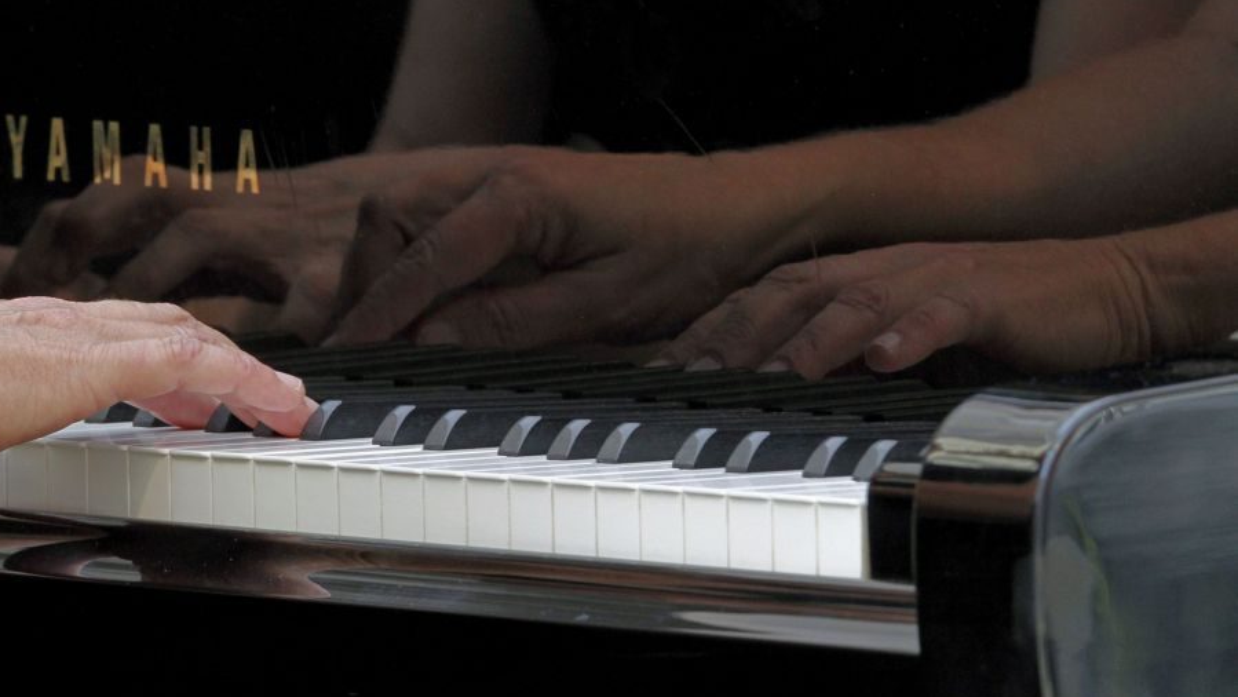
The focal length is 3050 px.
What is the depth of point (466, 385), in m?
0.98
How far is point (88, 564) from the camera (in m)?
0.94
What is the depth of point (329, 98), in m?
1.02
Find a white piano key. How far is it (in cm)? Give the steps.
Pixel: (318, 492)
Endpoints: (311, 532), (327, 452)
Apparent size = √((327 - 311)² + (532 - 452)²) = 82 px
Physical size ≈ 2.4 cm
Depth = focal length × physical size / apparent size = 3050 × 2.4 / 82 = 89.3 cm
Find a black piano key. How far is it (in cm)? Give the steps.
Pixel: (384, 404)
Endpoints: (307, 423), (555, 396)
Apparent size = √((555 - 307)² + (423 - 396)²) = 249 px
Physical size ≈ 7.8 cm
Depth = focal length × physical size / apparent size = 3050 × 7.8 / 249 = 95.5 cm
